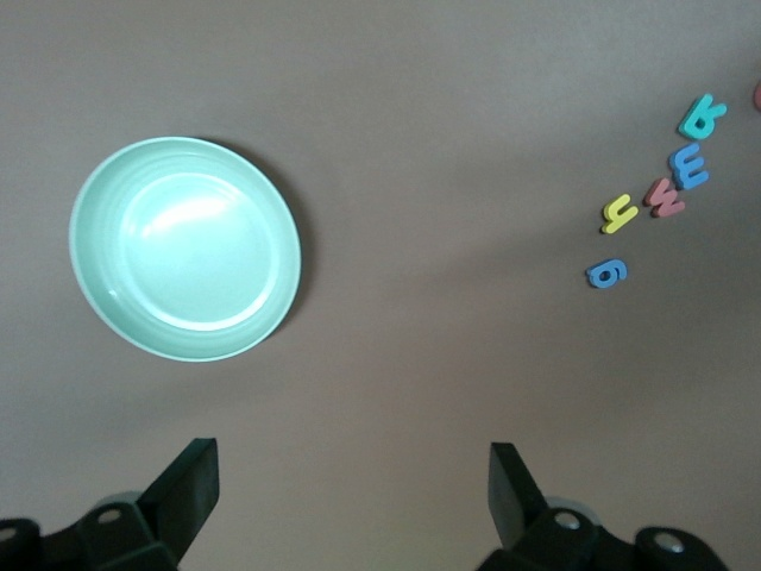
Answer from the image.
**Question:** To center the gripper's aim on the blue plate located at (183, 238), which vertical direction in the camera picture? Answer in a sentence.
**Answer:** To point right at the blue plate, the image-frame shift for the gripper is up.

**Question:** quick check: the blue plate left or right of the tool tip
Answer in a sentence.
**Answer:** The lateral correction needed for the blue plate is to the left.

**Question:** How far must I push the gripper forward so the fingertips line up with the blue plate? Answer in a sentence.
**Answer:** The blue plate lies ahead of the gripper tips, along the gripper axis, by 10.3 in.

